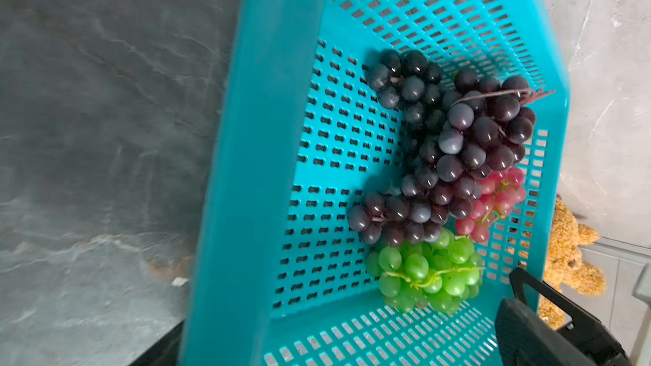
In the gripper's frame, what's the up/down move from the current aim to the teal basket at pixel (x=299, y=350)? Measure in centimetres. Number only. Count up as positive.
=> -7.3
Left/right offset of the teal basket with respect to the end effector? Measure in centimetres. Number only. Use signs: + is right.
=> -3.5
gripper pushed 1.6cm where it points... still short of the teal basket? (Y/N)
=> Y
